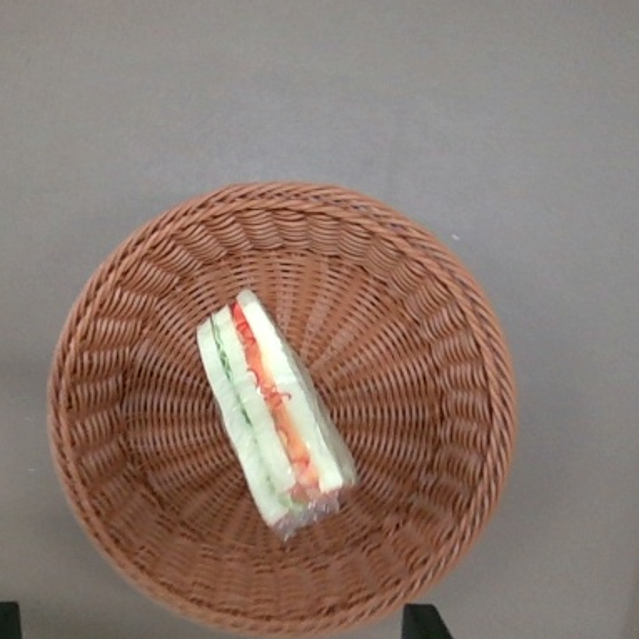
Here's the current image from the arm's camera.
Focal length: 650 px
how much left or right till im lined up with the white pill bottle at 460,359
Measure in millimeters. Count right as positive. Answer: Not in the image.
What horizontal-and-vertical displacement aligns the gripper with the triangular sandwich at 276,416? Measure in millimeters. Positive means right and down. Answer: [+19, -14]
